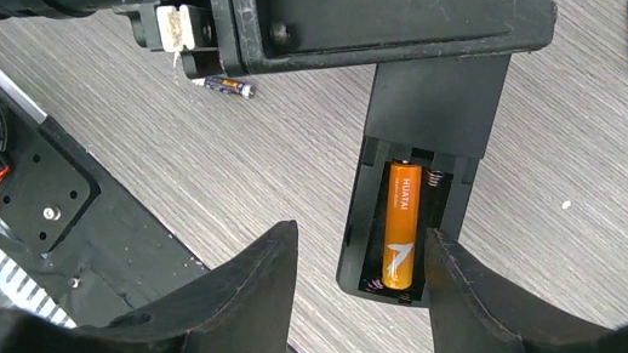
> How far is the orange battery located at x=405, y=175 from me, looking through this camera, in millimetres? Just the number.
147
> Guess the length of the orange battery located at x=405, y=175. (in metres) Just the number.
0.043
